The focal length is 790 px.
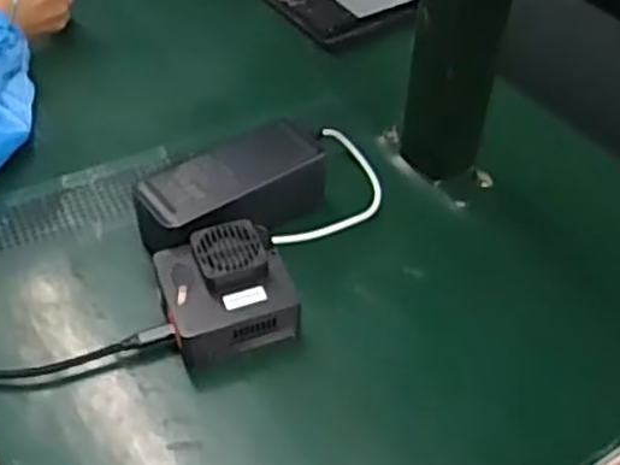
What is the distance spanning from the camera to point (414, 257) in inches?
21.69

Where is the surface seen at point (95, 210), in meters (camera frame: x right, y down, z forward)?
(-0.157, -0.016, 0.583)

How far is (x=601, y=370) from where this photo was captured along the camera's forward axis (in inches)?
19.77

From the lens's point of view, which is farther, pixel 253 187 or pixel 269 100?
pixel 269 100

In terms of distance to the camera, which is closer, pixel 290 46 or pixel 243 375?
pixel 243 375

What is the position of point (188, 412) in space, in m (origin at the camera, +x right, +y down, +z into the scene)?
(-0.073, 0.107, 0.474)

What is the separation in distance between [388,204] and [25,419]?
285mm

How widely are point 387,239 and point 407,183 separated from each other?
56 millimetres

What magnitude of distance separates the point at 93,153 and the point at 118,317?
173 millimetres

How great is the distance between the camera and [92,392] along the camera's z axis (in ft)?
1.554

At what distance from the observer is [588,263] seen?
565 mm

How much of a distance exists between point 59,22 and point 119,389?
0.373 metres

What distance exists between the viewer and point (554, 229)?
576mm

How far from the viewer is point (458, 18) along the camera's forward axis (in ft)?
1.638

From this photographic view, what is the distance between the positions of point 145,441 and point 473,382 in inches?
7.89

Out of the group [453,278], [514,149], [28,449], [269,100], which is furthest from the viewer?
[269,100]

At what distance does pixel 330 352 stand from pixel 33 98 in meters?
0.331

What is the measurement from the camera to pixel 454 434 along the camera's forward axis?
46.0cm

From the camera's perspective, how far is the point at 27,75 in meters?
0.652

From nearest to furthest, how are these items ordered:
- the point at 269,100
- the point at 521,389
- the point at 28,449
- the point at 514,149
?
1. the point at 28,449
2. the point at 521,389
3. the point at 514,149
4. the point at 269,100

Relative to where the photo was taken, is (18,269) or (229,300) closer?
(229,300)

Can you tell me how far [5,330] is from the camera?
50.7 cm

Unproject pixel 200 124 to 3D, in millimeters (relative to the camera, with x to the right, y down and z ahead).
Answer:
(-92, -90, 667)
